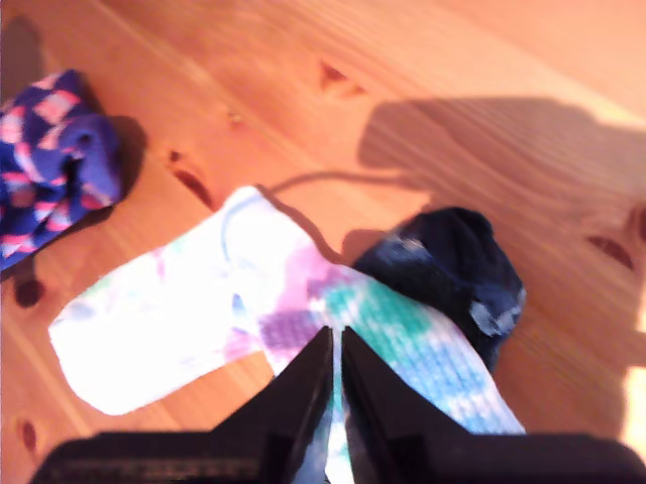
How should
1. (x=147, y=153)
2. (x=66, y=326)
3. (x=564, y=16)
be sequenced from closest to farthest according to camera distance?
1. (x=564, y=16)
2. (x=66, y=326)
3. (x=147, y=153)

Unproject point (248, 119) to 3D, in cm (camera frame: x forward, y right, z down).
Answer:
(23.7, -4.1, -6.3)

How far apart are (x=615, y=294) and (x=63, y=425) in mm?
288

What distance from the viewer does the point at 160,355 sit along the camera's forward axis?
0.23 m

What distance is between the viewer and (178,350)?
0.23 metres

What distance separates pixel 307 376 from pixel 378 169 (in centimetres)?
12.9

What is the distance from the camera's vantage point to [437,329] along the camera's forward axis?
0.559 ft

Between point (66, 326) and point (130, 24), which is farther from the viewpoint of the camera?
point (130, 24)

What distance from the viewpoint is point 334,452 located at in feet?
0.58

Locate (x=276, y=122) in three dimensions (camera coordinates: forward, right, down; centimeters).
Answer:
(23.1, -2.7, -6.0)

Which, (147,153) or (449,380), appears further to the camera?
(147,153)

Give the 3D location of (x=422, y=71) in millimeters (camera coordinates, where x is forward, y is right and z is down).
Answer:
(205, 42, -76)

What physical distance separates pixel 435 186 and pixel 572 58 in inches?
2.83

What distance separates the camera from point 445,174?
197 millimetres

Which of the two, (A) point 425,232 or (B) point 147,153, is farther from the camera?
(B) point 147,153

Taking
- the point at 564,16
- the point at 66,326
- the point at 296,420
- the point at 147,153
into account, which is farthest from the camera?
the point at 147,153

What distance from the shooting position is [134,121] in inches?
10.51

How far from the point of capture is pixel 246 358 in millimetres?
224

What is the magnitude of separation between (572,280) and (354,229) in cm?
9.0

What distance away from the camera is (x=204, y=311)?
0.22 meters

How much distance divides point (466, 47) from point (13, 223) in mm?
254

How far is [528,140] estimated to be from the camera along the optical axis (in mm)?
186

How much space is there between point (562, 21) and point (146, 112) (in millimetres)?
214
